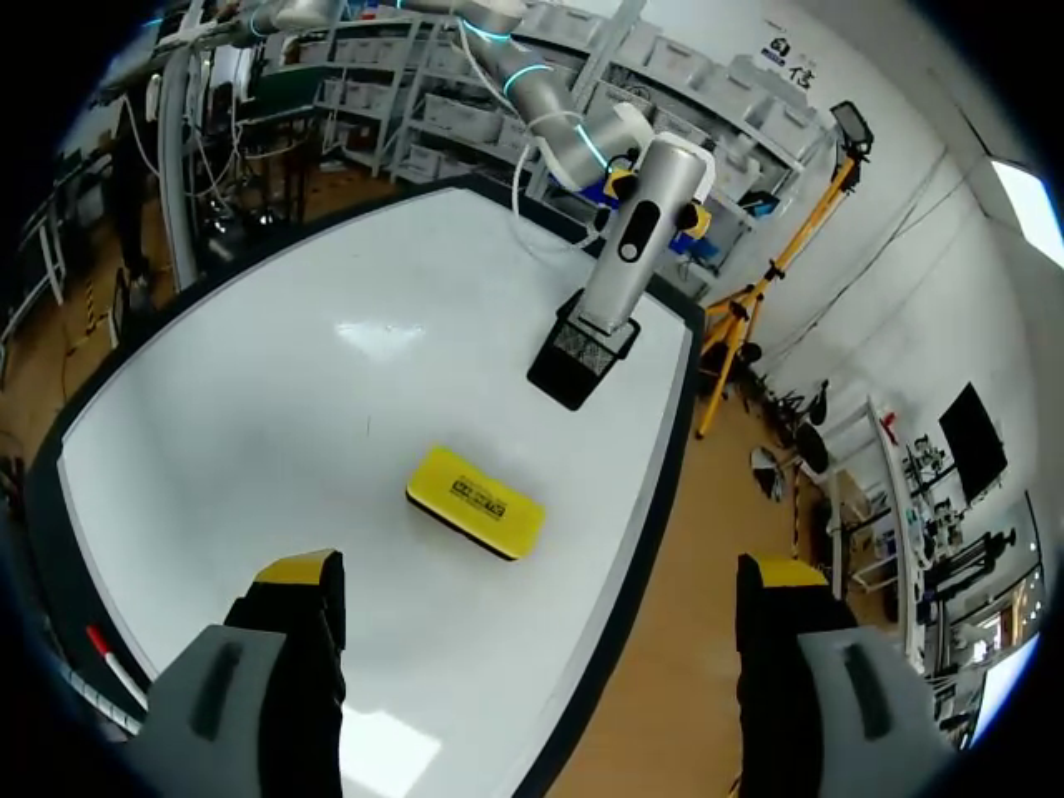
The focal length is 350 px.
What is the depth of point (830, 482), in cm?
178.3
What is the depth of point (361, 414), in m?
0.30
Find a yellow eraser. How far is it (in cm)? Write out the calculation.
Location: (501, 519)
Edges: (418, 469), (536, 540)
Apparent size = √((536 - 418)² + (540 - 469)²) = 138 px
Actual size ≈ 10.9 cm
Distance from the camera = focal length · actual size / apparent size = 350 · 10.9 / 138 = 27.6 cm
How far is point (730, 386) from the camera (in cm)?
214.5
